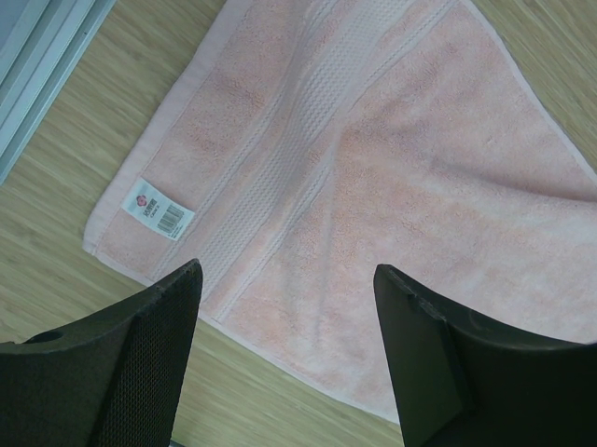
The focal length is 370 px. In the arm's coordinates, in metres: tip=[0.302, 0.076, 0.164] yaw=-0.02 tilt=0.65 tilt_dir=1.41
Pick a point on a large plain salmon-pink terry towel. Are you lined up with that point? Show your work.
Large plain salmon-pink terry towel: at (337, 139)
Going straight down, the gripper lands at: (273, 204)
Offset right in the picture ≈ 0.050 m
Offset up in the picture ≈ 0.051 m
Picture right, in the arm's axes = (cos(yaw), sin(yaw)) = (cos(-0.02), sin(-0.02)) = (1.000, -0.020)
Picture up, in the arm's axes = (-sin(yaw), cos(yaw)) = (0.020, 1.000)
Move = offset right * picture right + offset up * picture up = 0.050 * (1.000, -0.020) + 0.051 * (0.020, 1.000) = (0.051, 0.050) m
Target = tip + move = (0.302, 0.076) + (0.051, 0.050) = (0.353, 0.126) m
Distance to move = sqrt(0.051^2 + 0.050^2) = 0.071 m
Lined up (within 0.02 m)? 0.071 >= 0.02, so no
